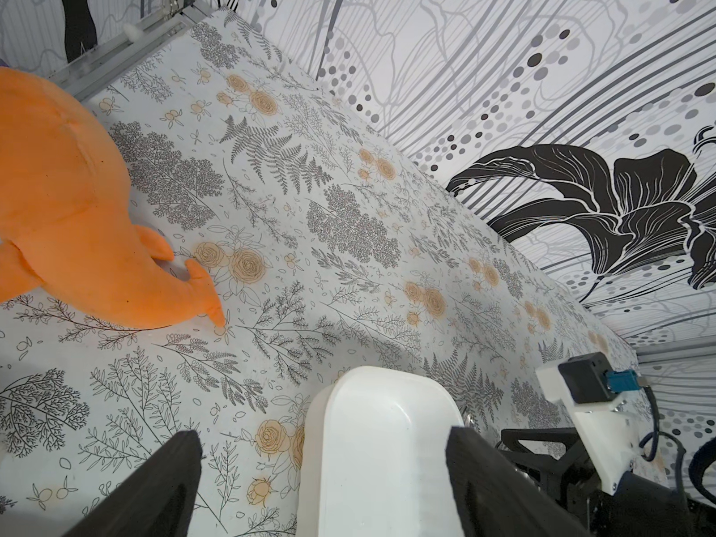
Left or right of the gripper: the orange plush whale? Left.
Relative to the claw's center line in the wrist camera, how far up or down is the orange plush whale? 2.6 inches up.
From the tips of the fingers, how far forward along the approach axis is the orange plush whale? Approx. 5.2 inches.
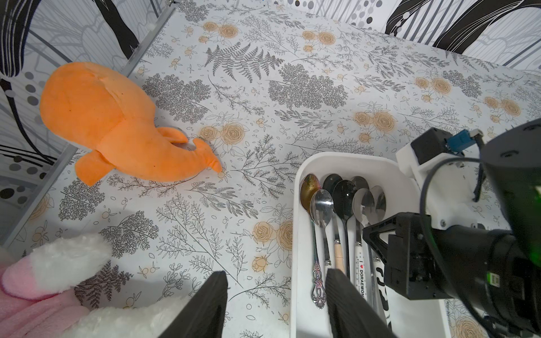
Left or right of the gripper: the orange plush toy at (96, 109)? Left.
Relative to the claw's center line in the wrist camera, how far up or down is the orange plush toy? 1.8 inches up.
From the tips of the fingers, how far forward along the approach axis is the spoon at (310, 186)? Approx. 7.1 inches.
